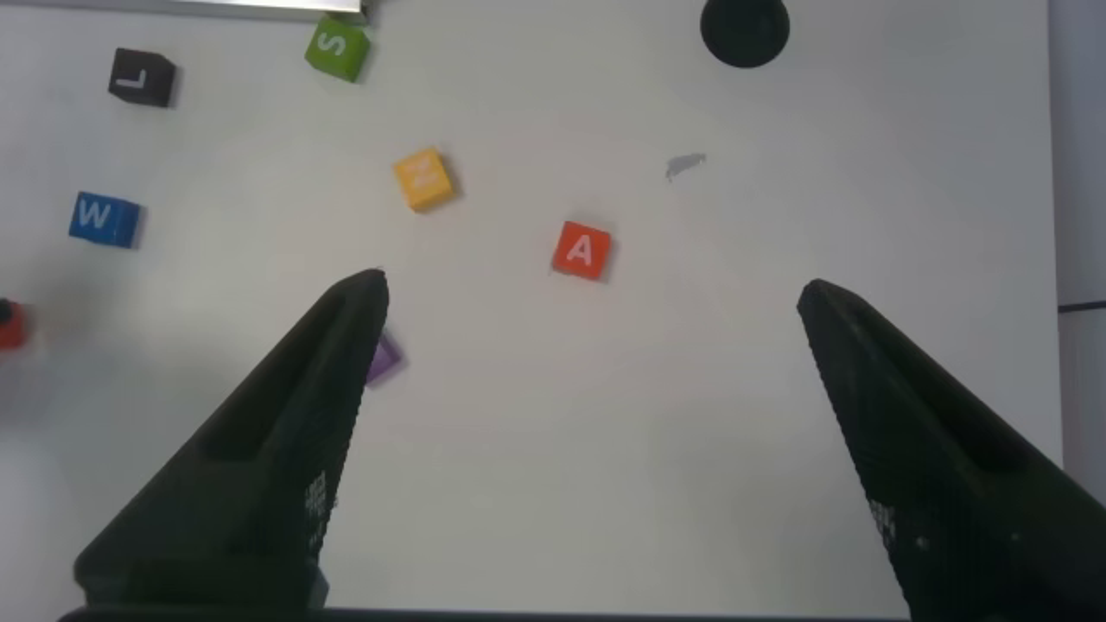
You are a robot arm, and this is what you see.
To bring the green tile at (339,42) to the horizontal middle of the image, push it to the right.
To reach the block at (144,71), the yellow tile at (420,171) would have to move horizontally in the image, toward the left.
Along the image's vertical axis, the block at (144,71) is displaced from the yellow tile at (420,171) in this direction: up.
